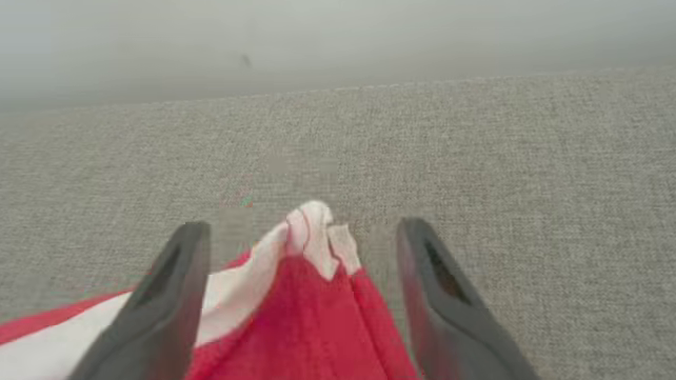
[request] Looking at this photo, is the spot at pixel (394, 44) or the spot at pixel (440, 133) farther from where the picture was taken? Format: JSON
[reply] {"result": "spot at pixel (394, 44)"}
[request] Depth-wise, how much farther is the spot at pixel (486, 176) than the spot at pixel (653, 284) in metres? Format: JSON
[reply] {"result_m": 0.035}
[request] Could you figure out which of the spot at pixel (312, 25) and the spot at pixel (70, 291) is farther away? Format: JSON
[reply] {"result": "spot at pixel (312, 25)"}
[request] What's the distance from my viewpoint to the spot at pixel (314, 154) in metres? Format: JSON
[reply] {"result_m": 0.194}
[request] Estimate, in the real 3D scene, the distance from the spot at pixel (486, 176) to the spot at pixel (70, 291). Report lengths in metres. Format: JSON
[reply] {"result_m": 0.148}
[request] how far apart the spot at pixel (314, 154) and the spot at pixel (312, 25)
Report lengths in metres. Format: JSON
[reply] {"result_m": 0.177}
